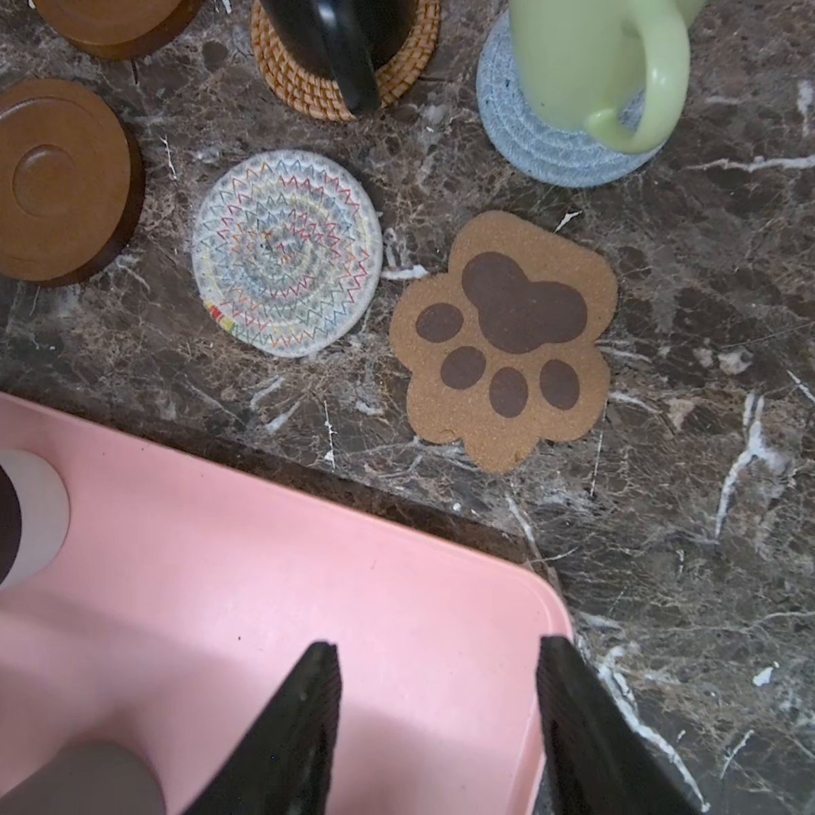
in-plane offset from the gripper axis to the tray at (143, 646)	left: 16.0 centimeters; down: 13.6 centimeters
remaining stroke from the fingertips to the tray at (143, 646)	10.8 centimeters
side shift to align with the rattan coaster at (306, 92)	left: 7.1 centimeters
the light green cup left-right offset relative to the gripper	right: 6.3 centimeters
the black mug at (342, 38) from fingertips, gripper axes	left: 3.6 centimeters; up: 12.7 centimeters; forward: 16.1 centimeters
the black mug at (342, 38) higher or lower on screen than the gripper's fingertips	higher
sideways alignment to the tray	left: 16.0 centimeters
